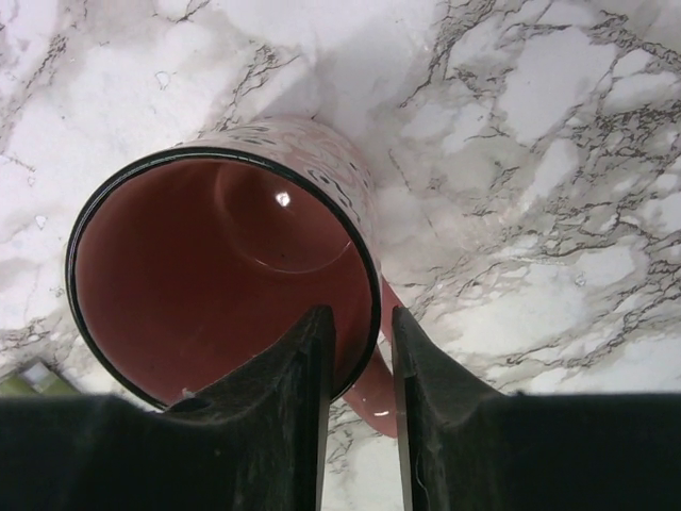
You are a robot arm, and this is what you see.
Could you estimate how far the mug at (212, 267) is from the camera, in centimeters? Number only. 20.9
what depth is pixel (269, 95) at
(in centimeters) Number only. 22.3
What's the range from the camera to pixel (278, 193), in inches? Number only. 9.2
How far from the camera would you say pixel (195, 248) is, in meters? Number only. 0.200
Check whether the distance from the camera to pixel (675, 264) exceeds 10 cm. yep
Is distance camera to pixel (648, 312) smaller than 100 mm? nope
